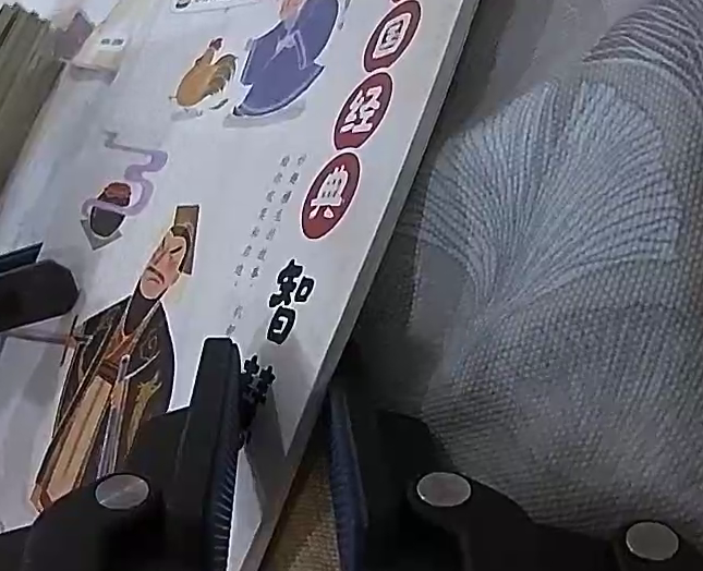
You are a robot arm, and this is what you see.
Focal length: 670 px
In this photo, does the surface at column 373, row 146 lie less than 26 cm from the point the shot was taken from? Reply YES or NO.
YES

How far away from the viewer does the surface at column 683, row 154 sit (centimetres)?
9.1 cm

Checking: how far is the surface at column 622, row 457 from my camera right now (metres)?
0.084 m

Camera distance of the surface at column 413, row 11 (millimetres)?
144 mm

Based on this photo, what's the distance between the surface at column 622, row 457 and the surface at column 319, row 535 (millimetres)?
55 mm

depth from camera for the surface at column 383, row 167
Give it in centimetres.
13.2 cm

